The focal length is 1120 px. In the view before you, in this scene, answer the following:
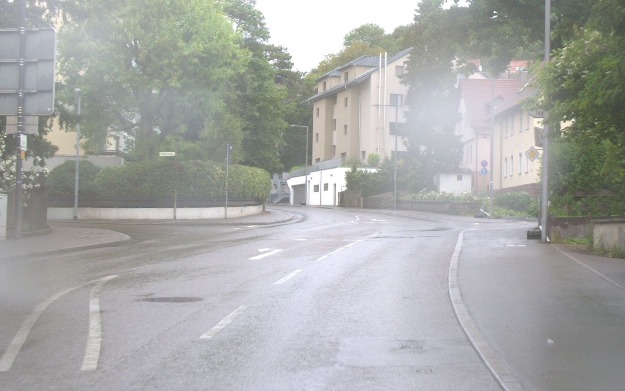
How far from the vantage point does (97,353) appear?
990 centimetres

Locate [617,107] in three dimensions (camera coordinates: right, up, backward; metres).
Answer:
(3.30, 0.90, -11.97)

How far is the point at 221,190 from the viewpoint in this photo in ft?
152

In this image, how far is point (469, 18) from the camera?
36684 mm

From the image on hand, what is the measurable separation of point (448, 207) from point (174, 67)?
33674 mm

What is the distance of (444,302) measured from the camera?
1432 centimetres

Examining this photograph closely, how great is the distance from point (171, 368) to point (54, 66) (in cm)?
1927

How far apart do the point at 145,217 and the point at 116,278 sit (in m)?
26.7

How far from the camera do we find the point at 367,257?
75.9ft

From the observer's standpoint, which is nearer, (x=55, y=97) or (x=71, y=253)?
(x=71, y=253)

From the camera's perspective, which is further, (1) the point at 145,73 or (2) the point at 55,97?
(1) the point at 145,73

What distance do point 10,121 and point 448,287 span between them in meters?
20.8

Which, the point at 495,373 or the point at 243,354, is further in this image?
the point at 243,354

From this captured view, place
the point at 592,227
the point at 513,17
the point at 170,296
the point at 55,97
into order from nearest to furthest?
the point at 170,296, the point at 55,97, the point at 592,227, the point at 513,17

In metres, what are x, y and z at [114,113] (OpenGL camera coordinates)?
(-8.37, 3.31, -47.66)

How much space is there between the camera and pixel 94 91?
45.7 metres

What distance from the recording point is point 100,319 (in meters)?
12.6

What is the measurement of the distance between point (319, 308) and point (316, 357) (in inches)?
157

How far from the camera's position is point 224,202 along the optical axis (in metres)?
47.1

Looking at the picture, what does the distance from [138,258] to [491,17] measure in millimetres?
17892

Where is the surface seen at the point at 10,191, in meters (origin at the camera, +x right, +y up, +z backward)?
(-8.27, 0.00, -30.75)

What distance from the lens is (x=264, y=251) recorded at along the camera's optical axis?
25.4 metres

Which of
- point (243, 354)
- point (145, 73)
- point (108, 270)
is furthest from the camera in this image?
point (145, 73)
